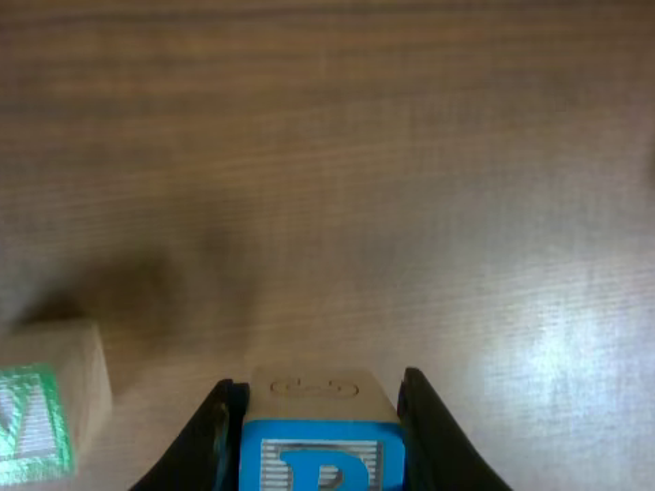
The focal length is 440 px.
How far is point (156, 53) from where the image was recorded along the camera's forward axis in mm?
123

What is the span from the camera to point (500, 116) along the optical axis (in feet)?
0.454

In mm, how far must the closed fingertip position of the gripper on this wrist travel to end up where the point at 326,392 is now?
5

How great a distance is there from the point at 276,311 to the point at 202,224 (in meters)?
0.036

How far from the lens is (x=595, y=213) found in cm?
14.9

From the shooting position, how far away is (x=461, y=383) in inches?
6.08

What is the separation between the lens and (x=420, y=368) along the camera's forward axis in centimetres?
15.1

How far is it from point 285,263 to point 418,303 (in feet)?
0.149

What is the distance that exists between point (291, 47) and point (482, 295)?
9.9 centimetres

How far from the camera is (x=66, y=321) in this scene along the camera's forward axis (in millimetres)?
133

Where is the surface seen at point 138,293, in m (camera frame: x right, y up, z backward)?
(-0.058, -0.015, -0.135)

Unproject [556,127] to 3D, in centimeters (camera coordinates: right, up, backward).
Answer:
(7.2, 3.7, -14.1)

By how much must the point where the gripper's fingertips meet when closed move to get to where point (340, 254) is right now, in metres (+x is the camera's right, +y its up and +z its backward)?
(0.009, 0.031, -0.045)

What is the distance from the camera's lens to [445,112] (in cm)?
13.6

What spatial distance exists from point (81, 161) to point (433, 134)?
105mm

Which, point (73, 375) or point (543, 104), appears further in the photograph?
point (543, 104)

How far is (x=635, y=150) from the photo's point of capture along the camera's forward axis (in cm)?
14.6

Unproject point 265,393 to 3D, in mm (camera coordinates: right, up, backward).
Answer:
(-13, -30, -89)

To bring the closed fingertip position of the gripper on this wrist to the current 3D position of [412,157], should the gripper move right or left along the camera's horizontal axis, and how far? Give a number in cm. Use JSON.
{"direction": "right", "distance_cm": 3.1}

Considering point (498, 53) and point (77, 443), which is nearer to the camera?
point (77, 443)

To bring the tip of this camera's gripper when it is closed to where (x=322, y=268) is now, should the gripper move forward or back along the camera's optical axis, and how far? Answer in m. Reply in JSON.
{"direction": "forward", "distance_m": 0.045}

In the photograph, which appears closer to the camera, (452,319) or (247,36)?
(247,36)

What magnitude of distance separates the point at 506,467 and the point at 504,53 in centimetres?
14.2

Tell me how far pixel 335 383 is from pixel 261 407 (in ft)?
0.070

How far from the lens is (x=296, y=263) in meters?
0.139
